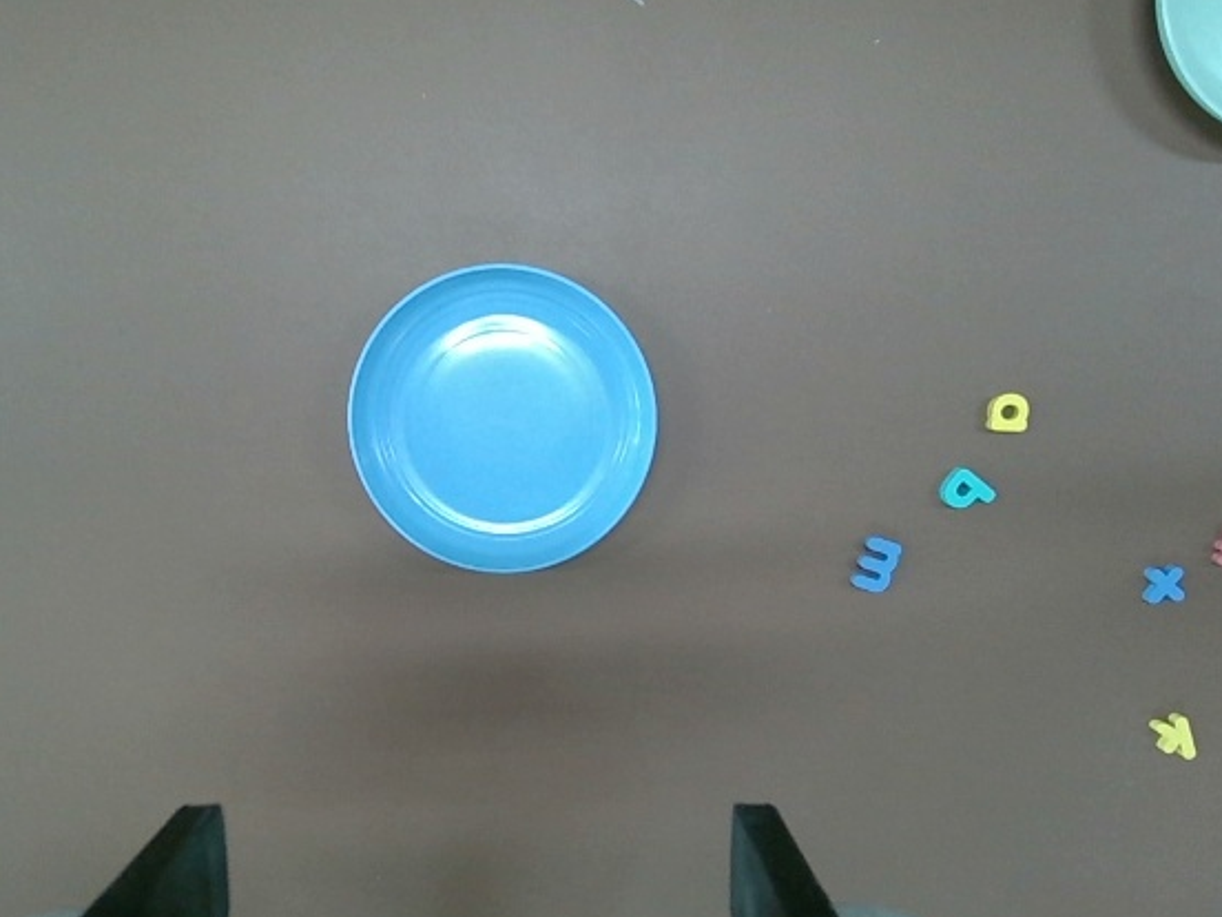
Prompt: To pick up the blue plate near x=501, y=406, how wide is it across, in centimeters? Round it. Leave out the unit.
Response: 19

